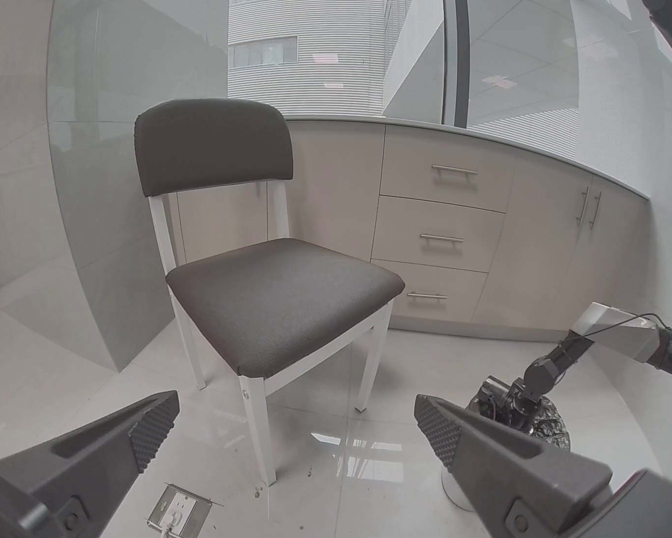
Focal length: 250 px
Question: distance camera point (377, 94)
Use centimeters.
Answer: Roughly 117.0 centimeters.

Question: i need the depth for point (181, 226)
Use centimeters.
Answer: Roughly 89.7 centimeters.

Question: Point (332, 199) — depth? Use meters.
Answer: Roughly 0.833 meters.

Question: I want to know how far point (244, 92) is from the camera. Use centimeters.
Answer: Roughly 118.0 centimeters.

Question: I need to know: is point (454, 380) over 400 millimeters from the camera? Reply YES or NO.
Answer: YES.

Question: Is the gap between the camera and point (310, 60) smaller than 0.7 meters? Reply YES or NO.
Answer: NO.

